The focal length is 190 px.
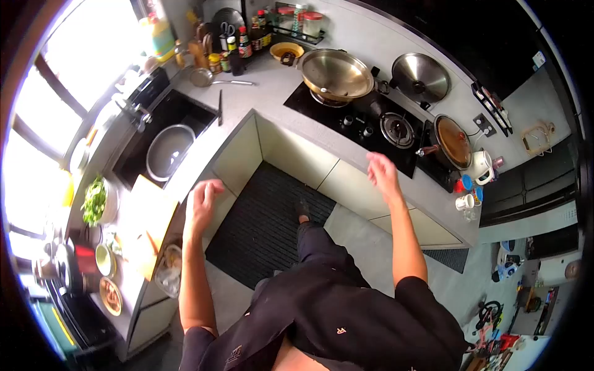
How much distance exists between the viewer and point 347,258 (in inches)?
23.06

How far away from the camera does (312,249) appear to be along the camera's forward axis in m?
0.72

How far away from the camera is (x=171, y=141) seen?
914mm

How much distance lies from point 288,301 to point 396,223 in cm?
32.2

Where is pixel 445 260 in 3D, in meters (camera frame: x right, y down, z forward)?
(1.686, 0.832, 1.593)

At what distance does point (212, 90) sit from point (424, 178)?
3.966ft

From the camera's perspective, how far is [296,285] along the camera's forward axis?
37.0 cm

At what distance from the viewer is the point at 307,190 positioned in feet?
4.98

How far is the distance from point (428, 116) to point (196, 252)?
1.31m

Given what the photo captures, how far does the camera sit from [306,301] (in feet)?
0.96

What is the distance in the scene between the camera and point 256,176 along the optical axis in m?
1.50

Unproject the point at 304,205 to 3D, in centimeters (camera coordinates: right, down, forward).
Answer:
(4.1, 13.7, 146.7)

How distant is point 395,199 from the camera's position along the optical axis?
17.22 inches

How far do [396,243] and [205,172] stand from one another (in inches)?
30.86

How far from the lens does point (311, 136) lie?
824 millimetres

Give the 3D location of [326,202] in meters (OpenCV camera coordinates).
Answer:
(0.220, 0.122, 1.538)
